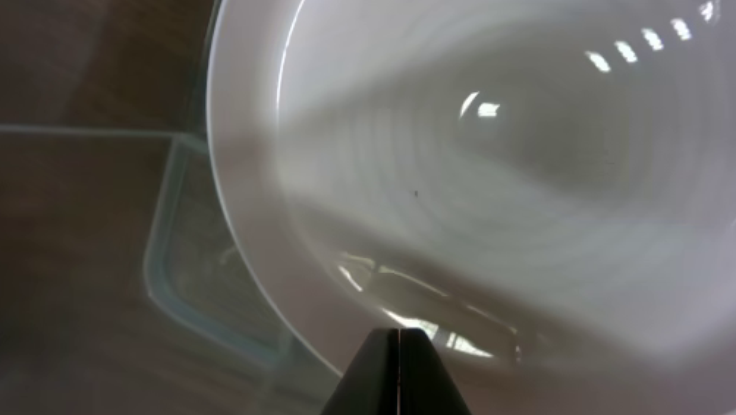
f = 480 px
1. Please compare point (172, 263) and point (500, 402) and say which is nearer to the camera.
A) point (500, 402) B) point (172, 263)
A
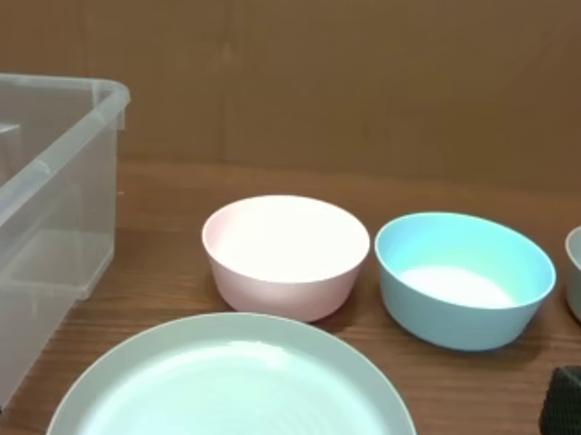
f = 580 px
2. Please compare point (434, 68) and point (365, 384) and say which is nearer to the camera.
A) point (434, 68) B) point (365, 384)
B
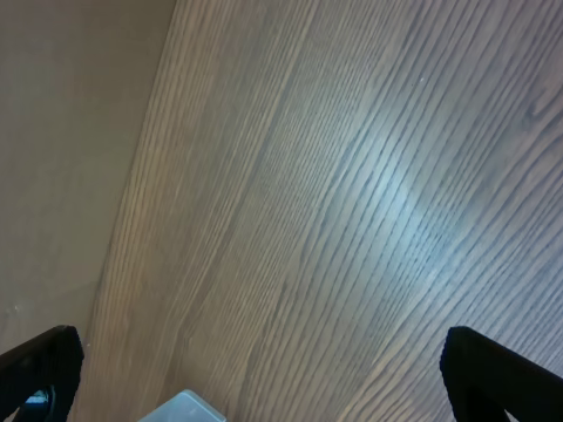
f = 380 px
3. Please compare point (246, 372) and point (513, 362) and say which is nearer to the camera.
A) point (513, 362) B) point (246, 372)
A
